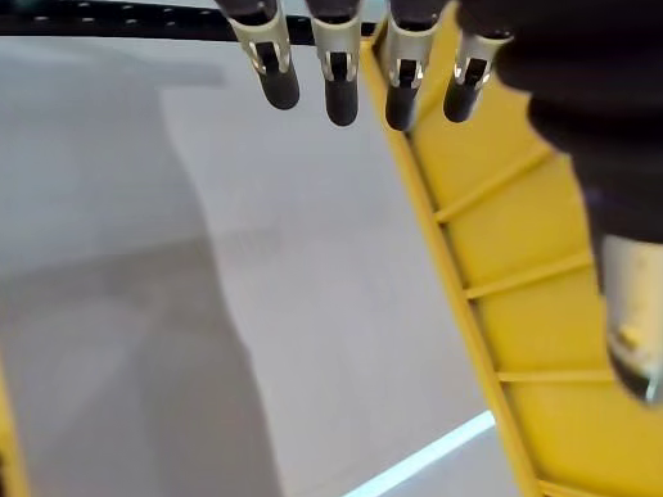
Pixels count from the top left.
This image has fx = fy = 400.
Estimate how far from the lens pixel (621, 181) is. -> 6.2 centimetres
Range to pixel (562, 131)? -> 6.4 centimetres
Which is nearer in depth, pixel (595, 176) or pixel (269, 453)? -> pixel (595, 176)
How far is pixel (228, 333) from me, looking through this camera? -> 67.5 centimetres
